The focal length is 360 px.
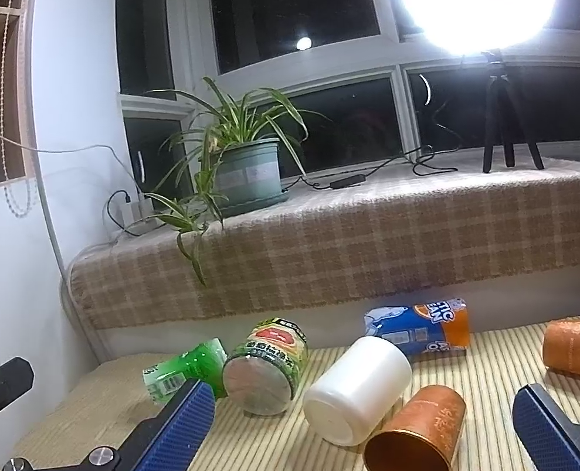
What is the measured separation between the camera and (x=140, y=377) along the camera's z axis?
525 mm

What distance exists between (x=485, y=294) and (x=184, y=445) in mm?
450

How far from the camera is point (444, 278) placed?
17.29 inches

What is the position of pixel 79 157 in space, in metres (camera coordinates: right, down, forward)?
(-0.477, -0.181, 0.700)

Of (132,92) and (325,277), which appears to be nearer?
(325,277)

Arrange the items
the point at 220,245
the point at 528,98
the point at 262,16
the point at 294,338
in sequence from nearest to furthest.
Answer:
the point at 294,338 < the point at 220,245 < the point at 528,98 < the point at 262,16

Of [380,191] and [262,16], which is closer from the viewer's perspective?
[380,191]

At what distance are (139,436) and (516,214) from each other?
45.7 cm

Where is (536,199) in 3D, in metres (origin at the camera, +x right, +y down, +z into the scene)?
(0.305, -0.054, 0.379)

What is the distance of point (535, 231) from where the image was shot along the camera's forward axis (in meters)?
0.388

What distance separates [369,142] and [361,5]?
0.500 m

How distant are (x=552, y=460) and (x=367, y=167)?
44.38 inches

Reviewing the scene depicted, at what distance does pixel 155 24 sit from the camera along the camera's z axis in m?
1.161

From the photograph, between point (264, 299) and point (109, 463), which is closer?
point (109, 463)

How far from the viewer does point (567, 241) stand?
375 millimetres

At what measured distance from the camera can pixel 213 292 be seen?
534mm

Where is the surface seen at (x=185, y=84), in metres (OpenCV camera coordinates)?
(-0.397, -0.549, 1.206)

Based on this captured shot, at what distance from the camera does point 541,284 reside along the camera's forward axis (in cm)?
40.3

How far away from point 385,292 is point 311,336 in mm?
128

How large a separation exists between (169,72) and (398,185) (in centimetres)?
106.0

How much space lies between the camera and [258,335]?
398 millimetres

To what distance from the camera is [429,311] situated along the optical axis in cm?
39.1

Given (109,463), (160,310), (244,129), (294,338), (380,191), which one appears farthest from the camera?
(244,129)
